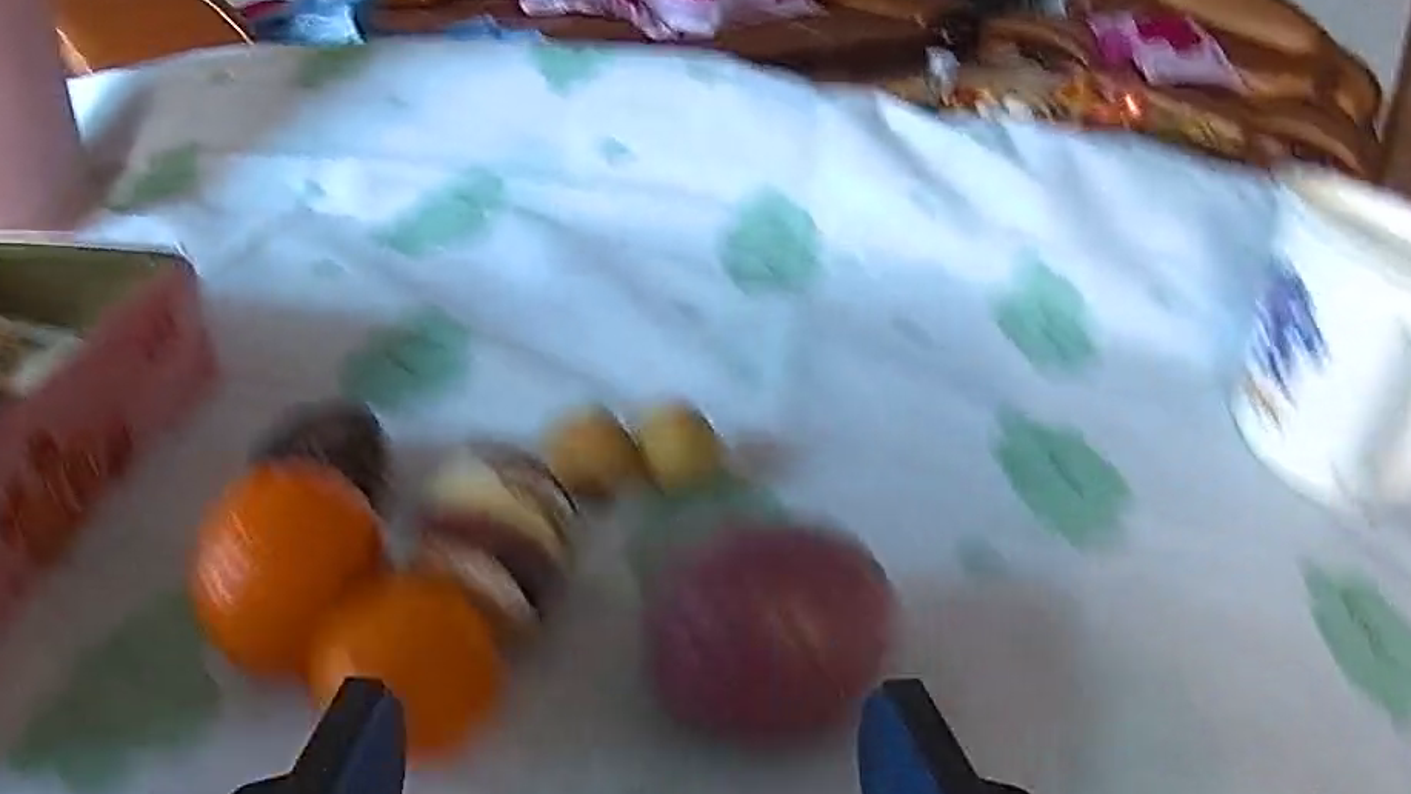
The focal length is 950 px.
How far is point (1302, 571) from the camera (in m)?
0.244
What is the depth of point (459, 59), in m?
0.448
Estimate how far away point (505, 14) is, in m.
2.210
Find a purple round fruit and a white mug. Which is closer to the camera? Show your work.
Purple round fruit: at (765, 631), depth ~ 16.9 cm
White mug: at (1371, 319), depth ~ 23.6 cm
Compare the depths: 16.9 < 23.6
Answer: purple round fruit
